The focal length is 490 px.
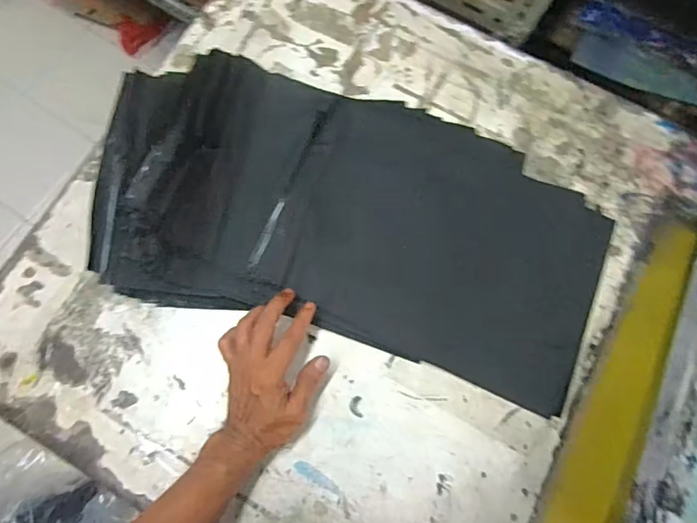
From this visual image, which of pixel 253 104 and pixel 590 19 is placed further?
pixel 590 19

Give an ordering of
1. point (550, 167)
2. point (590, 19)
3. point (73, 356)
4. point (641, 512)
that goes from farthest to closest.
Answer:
point (590, 19), point (550, 167), point (73, 356), point (641, 512)

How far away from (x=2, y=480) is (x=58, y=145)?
3.186 ft

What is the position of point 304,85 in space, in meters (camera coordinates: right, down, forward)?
(-0.057, -0.222, 0.610)

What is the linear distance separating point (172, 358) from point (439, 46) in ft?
1.732

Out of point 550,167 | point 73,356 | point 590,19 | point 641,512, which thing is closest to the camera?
point 641,512

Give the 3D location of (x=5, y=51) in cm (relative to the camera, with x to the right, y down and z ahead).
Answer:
(-107.2, -65.5, 145.5)

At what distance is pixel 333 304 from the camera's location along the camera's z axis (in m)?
0.565

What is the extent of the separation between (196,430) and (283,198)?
272mm

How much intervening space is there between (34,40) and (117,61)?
273 millimetres

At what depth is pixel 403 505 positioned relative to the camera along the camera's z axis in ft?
1.727

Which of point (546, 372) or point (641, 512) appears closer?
point (641, 512)

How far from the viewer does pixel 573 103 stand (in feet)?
2.146

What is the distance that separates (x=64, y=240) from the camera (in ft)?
1.848

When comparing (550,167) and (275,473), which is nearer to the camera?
(275,473)

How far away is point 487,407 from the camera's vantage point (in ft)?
1.828

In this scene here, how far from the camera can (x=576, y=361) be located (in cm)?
57.9

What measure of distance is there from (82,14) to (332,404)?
61.03 inches

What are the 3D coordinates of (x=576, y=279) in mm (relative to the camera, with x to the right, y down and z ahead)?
(272, 21, 603)

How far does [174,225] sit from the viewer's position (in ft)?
1.729

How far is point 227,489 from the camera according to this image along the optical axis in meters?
0.459

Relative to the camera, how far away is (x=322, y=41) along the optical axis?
652 mm

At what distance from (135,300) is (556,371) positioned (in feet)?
1.605
